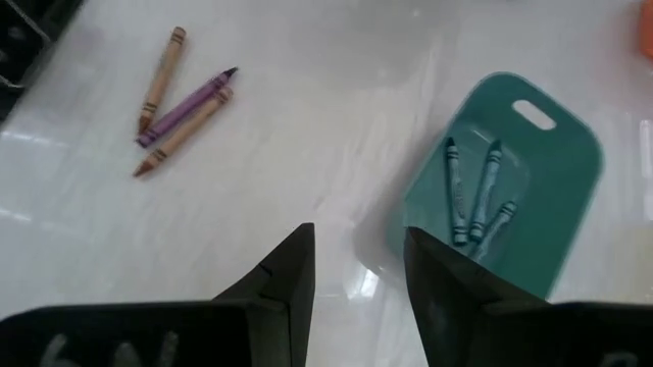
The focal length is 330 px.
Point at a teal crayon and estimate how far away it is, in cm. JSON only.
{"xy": [493, 158], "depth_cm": 27.7}
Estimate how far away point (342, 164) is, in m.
0.259
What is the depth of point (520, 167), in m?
0.283
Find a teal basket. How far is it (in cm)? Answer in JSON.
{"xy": [552, 163], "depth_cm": 26.1}
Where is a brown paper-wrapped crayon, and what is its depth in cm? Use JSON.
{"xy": [173, 50], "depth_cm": 25.1}
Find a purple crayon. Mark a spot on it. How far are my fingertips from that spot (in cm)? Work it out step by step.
Where the fingertips would meet: at (363, 242), depth ≈ 10.9 cm
Purple crayon: at (180, 112), depth ≈ 23.8 cm
Forward = object depth − fingertip depth = 23.8 − 10.9 = 12.9 cm
Right of the fingertips ≈ -12.1 cm
Down from the fingertips ≈ -7.2 cm
Distance = √(forward² + right² + down²) = √(12.9² + (-12.1)² + (-7.2)²) = 19.1 cm
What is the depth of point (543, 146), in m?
0.264
